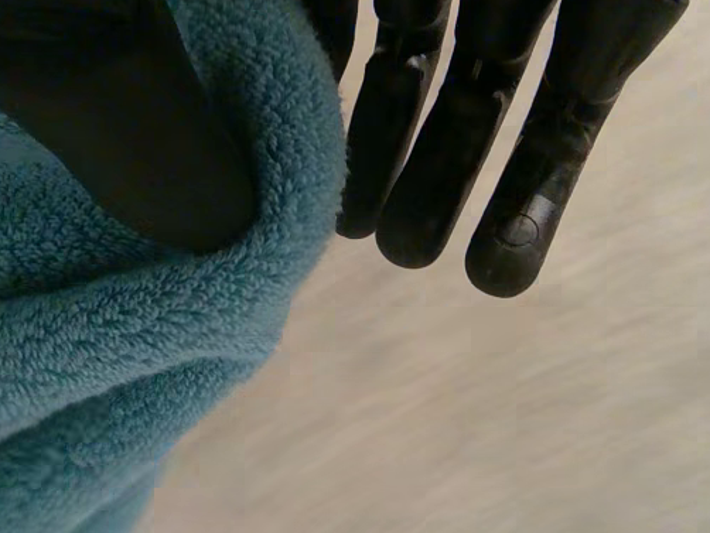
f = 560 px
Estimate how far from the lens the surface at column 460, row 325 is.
approximately 0.585 m
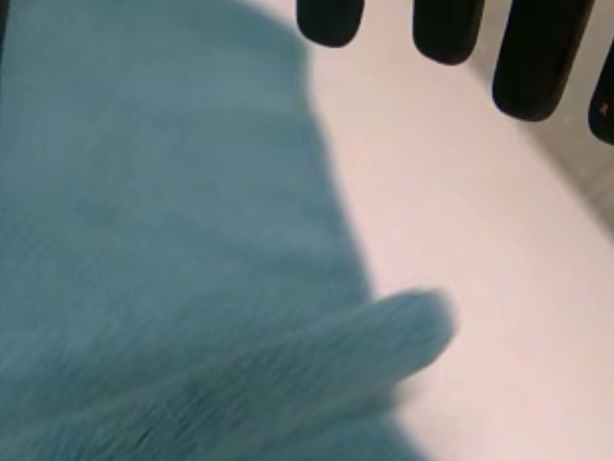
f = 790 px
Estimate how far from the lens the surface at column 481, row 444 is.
approximately 0.440 m
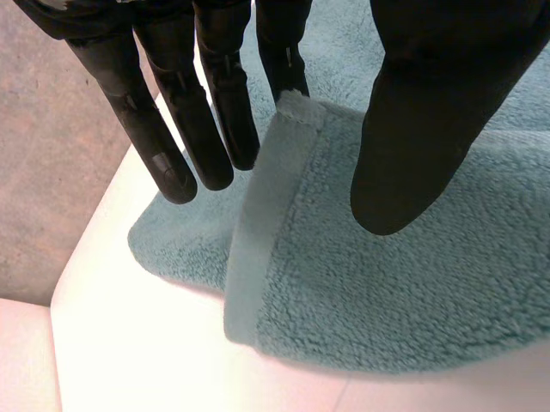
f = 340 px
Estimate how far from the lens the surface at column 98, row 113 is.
approximately 0.547 m
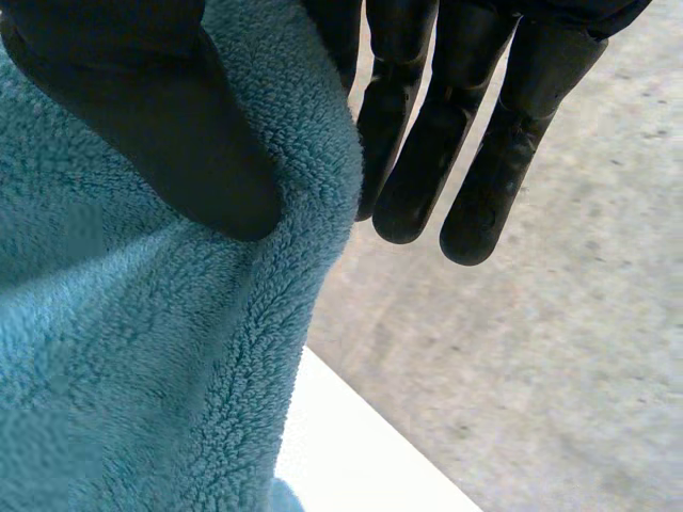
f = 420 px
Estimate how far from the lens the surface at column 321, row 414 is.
approximately 0.614 m
